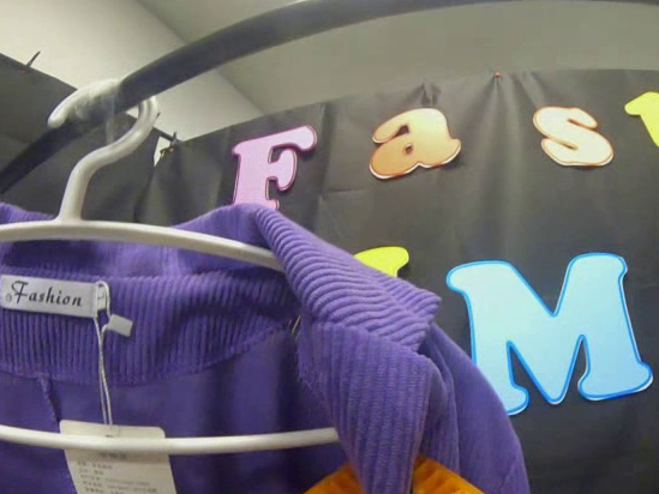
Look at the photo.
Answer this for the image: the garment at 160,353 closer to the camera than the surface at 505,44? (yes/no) yes
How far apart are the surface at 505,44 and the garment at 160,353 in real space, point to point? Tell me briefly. Straight-line distance, the surface at 505,44 to the garment at 160,353: 272.0cm.
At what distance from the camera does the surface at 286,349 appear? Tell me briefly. From the viewpoint of this photo, the surface at 286,349 is 17.1cm away.
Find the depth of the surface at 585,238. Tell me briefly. Relative to the camera, the surface at 585,238 sits at a depth of 59.6cm.
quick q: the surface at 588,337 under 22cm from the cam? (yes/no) no
